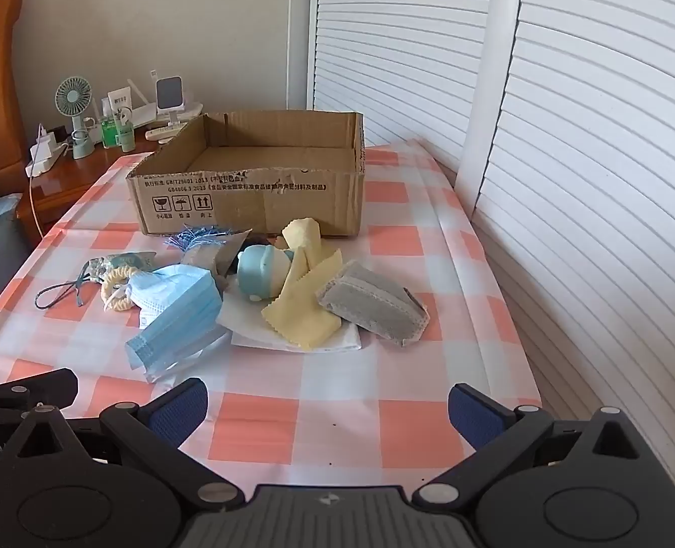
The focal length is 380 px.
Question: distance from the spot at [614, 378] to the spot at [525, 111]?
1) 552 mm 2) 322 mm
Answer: 2) 322 mm

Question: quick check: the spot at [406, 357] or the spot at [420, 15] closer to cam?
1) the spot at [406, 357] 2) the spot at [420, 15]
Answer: 1) the spot at [406, 357]

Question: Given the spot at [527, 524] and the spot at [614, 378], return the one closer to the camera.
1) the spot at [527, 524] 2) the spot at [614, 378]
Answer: 1) the spot at [527, 524]

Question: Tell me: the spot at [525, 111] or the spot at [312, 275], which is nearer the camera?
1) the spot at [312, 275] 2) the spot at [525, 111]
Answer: 1) the spot at [312, 275]

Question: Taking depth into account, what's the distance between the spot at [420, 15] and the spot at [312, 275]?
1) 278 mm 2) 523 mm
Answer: 2) 523 mm

